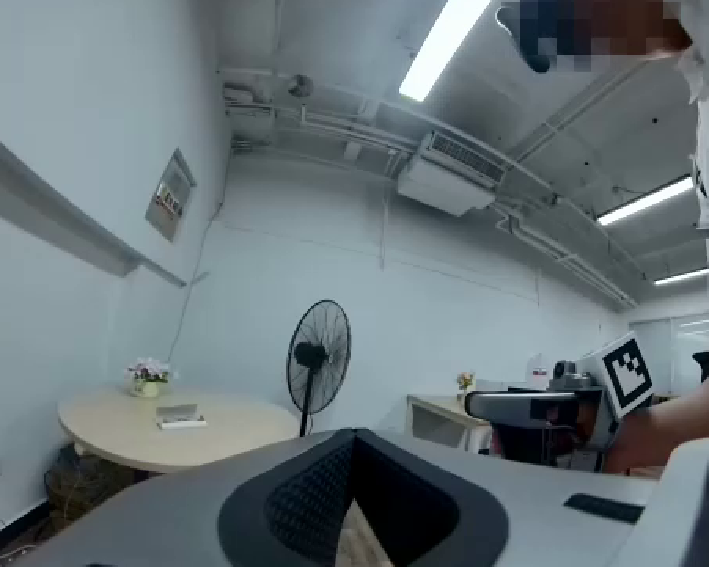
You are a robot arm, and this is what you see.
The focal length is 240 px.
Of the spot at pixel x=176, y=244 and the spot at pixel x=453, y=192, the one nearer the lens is the spot at pixel x=176, y=244.
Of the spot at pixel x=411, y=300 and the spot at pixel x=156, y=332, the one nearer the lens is the spot at pixel x=156, y=332.
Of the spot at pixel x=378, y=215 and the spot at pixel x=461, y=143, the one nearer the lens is the spot at pixel x=461, y=143.
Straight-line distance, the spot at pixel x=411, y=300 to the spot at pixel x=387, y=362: 0.74 metres.
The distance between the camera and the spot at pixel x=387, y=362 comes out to 2.33 metres.
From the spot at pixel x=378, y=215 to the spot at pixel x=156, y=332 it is 2.51 metres.
